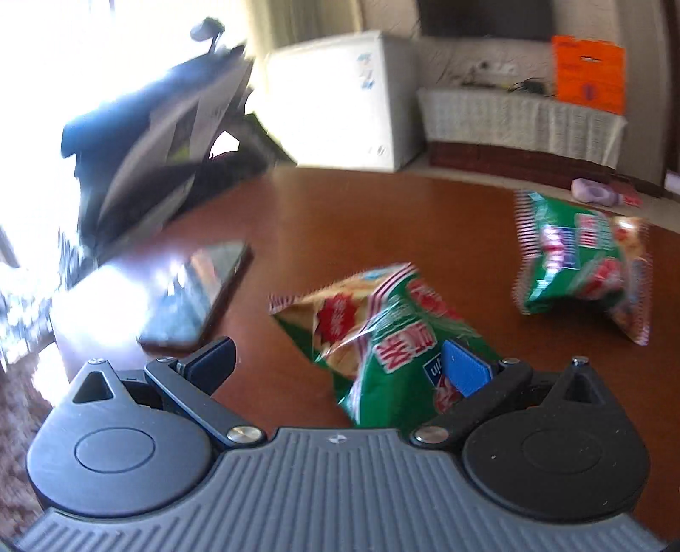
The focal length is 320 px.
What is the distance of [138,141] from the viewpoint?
0.700 meters

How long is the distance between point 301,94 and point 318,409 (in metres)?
1.997

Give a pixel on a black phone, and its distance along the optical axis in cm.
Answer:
(199, 293), 29.7 cm

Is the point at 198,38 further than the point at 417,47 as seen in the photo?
No

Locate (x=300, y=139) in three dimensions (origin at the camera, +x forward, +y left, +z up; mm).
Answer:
(2019, 276, 840)

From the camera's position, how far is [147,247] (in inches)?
16.87

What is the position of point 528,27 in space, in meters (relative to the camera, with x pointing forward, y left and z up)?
(1.247, -1.133, 1.431)

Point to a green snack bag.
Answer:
(383,336)

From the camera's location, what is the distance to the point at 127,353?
9.70 inches

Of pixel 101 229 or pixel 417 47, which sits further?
pixel 417 47

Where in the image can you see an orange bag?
[589,73]

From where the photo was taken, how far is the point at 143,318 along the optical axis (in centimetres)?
28.7

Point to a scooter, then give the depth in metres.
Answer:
(161, 126), 0.724 metres

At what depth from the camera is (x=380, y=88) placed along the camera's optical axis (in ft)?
4.992

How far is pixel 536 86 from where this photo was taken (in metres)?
1.476

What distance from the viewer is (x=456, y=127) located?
1.627m

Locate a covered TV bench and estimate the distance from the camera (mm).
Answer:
(522, 122), 1373 mm

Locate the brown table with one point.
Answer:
(341, 221)

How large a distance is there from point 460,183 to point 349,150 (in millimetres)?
1522

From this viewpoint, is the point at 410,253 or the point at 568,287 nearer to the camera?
the point at 568,287

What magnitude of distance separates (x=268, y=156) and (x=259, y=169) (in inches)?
2.75

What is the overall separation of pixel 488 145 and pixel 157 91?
1644 mm

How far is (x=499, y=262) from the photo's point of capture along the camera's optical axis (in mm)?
293
